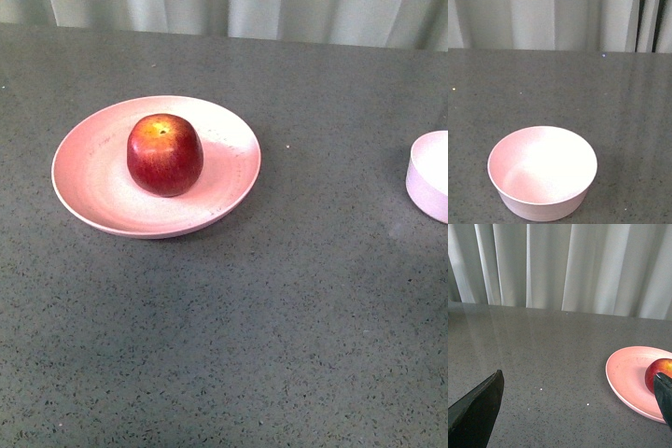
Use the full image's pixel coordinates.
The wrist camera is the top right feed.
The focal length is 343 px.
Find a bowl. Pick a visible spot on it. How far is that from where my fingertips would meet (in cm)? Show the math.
Where the fingertips would meet: pixel (572, 177), depth ≈ 10.0 cm
Bowl: pixel (543, 173), depth ≈ 43.2 cm
Ahead = object depth - fingertip depth = 43.2 - 10.0 = 33.2 cm
Right of the fingertips ≈ -1.1 cm
Down from the fingertips ≈ 6.8 cm
Total distance = √(ahead² + right² + down²) = √(33.2² + (-1.1)² + 6.8²) = 33.9 cm
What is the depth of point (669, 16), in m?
0.66
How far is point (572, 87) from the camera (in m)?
0.61
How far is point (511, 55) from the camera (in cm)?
73.2
